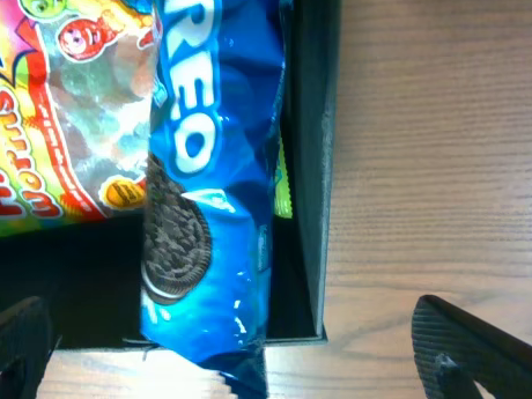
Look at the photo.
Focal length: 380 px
1. tool tip to the blue packet, in tool frame
Left 0.3 centimeters, up 3.8 centimeters, forward 3.3 centimeters
